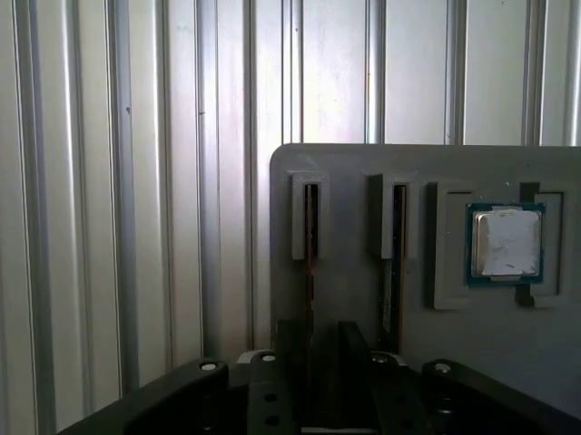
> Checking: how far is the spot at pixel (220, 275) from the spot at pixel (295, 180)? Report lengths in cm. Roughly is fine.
6 centimetres
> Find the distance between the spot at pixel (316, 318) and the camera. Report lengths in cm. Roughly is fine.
16 centimetres
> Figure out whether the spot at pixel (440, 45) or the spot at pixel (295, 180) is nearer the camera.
the spot at pixel (295, 180)
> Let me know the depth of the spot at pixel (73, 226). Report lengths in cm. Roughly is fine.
17 centimetres
